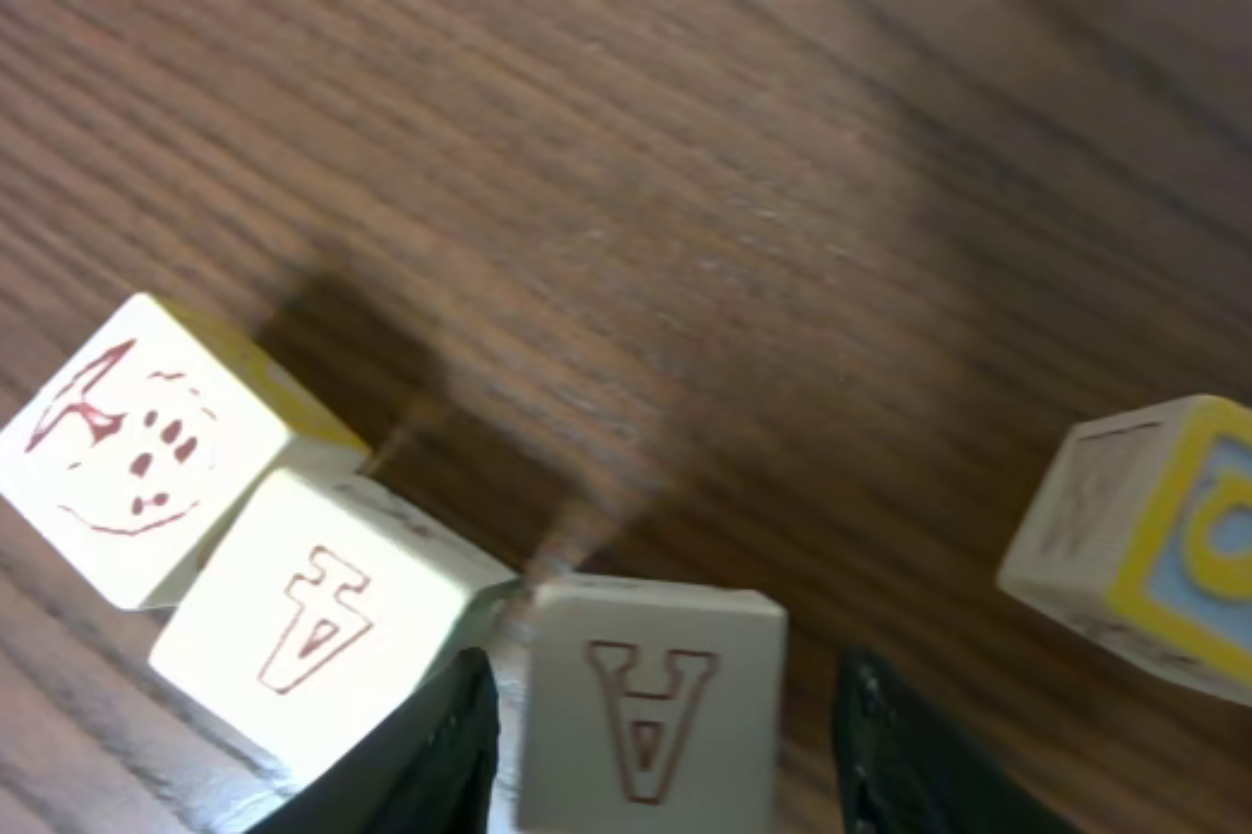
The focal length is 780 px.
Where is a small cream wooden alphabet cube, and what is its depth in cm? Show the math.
Location: (653, 655)
Opposite edges: (528, 704), (776, 726)
Apparent size = sqrt((776 - 528)^2 + (726 - 704)^2) = 249 px
True size ≈ 2.9 cm
Depth = focal length * true size / apparent size = 780 * 2.9 / 249 = 9.1 cm
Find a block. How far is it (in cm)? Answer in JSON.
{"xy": [125, 458], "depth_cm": 9.7}
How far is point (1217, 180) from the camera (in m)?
0.128
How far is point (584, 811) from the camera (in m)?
0.090
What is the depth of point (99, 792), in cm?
12.1
